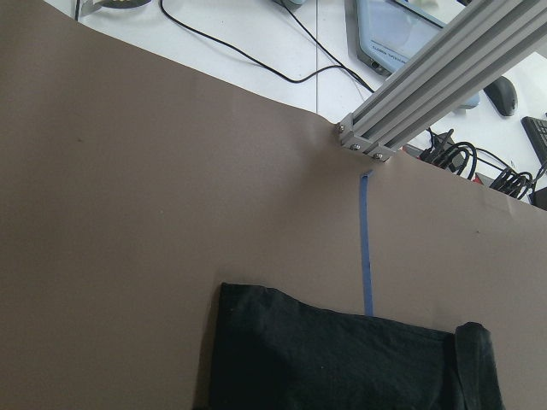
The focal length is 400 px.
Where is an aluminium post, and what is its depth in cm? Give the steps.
Location: (427, 95)
Edges: (425, 46), (465, 101)
Size in pixels = sqrt((465 - 425)^2 + (101 - 46)^2) = 68 px
Actual size ≈ 6.5 cm
Distance from the camera = focal length * actual size / size in pixels = 400 * 6.5 / 68 = 38.2 cm
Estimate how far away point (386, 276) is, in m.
0.405
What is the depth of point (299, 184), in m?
0.399
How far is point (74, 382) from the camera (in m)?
0.247
